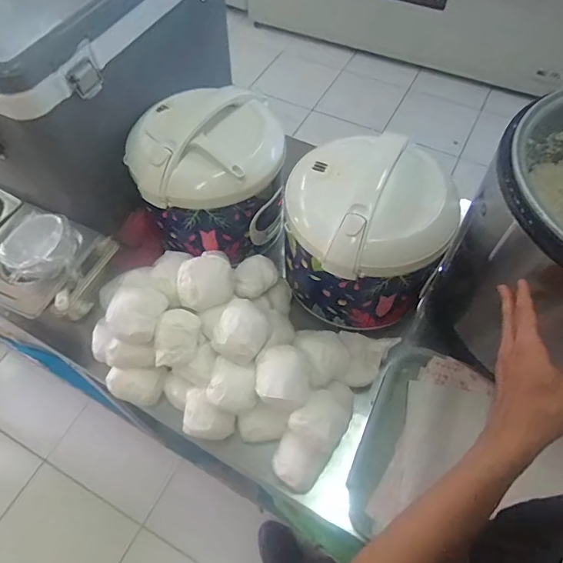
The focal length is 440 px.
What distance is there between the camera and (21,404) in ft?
5.587

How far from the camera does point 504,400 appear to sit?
413 mm

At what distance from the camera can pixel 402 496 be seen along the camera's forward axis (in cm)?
60.0

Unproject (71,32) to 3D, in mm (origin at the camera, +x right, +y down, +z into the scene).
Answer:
(-275, -326, 578)

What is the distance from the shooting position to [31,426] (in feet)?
5.505

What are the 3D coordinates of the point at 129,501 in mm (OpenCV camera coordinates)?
(-493, 713, 1433)

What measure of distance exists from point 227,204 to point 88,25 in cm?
29.7

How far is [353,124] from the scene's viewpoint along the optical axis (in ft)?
7.959

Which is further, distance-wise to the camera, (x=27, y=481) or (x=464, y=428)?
(x=27, y=481)

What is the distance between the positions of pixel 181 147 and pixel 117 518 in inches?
49.03

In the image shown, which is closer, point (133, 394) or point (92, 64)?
point (92, 64)

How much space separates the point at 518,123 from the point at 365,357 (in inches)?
14.64

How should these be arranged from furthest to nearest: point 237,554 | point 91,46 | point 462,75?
point 462,75 > point 237,554 > point 91,46

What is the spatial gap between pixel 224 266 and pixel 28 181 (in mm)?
364

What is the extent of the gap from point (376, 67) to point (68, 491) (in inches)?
102.17

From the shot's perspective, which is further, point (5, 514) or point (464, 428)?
point (5, 514)

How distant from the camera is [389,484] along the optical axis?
2.008ft

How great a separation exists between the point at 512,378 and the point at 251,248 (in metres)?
0.478

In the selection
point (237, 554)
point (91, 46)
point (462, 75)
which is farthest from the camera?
point (462, 75)

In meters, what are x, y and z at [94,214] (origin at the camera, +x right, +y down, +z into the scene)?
(-0.326, -0.116, 0.772)

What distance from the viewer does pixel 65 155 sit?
0.719 m

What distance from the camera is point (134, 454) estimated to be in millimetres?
1596

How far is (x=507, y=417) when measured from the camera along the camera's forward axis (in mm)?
403
